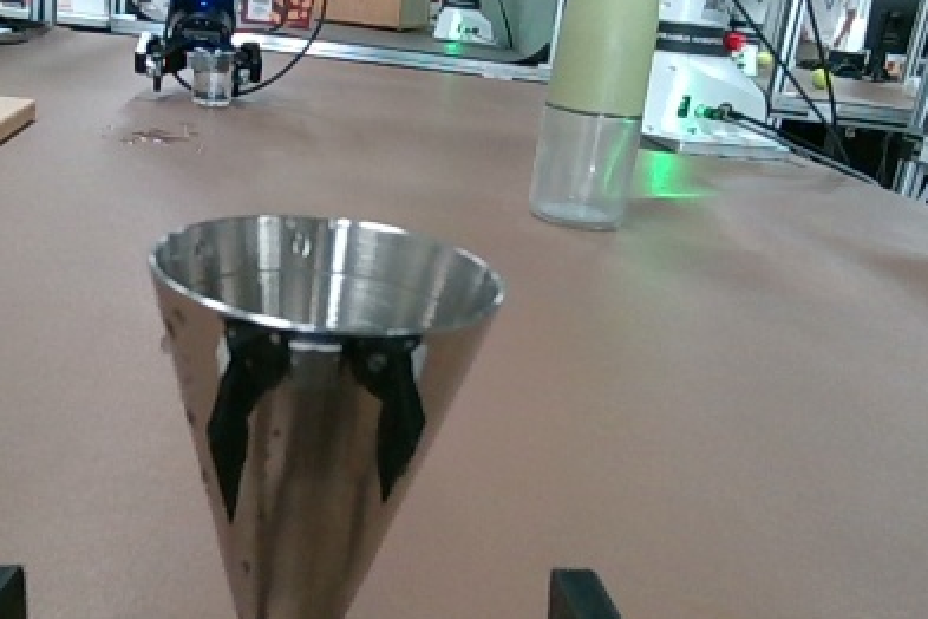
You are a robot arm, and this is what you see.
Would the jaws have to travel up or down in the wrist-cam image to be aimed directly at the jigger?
Shift up, then it points at the jigger.
